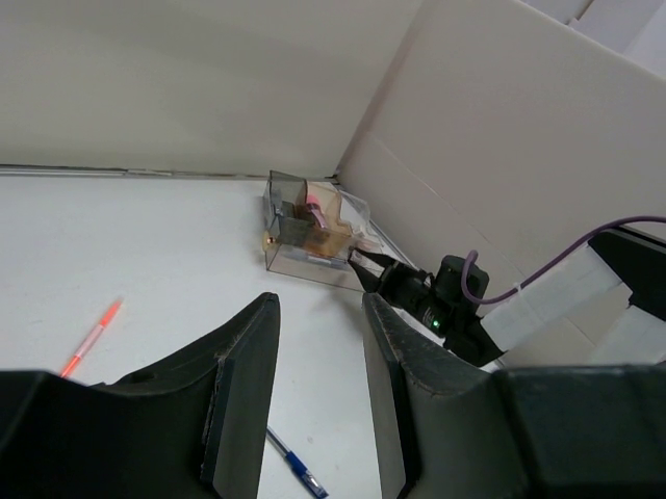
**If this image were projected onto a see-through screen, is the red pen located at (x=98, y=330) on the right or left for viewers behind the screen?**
right

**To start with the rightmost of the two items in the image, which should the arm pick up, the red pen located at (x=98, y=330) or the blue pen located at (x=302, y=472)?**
the blue pen

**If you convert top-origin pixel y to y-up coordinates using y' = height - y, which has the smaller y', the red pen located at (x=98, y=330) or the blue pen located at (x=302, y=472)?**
the blue pen

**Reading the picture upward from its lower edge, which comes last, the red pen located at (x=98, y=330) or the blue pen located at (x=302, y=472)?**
the red pen

